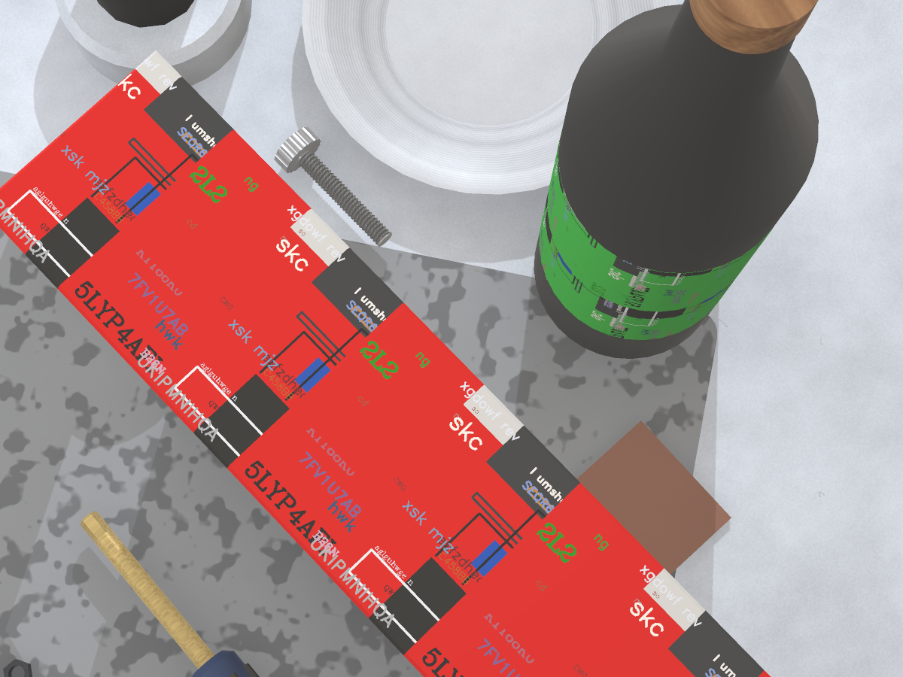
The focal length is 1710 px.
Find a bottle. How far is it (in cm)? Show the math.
Location: (673, 169)
Edge pixels: (558, 144), (795, 196)
Apparent span = √((795 - 558)² + (196 - 144)²) = 243 px
Physical span ≈ 7.4 cm
Distance from the camera = focal length × physical span / apparent span = 1710 × 7.4 / 243 = 52.1 cm
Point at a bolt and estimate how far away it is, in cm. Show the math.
Location: (305, 159)
Edge pixels: (287, 139), (388, 240)
Apparent span = √((388 - 287)² + (240 - 139)²) = 143 px
Physical span ≈ 5.7 cm
Distance from the camera = focal length × physical span / apparent span = 1710 × 5.7 / 143 = 68.2 cm
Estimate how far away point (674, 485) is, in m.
0.68
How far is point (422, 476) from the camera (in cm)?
38.9
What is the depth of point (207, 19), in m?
0.68
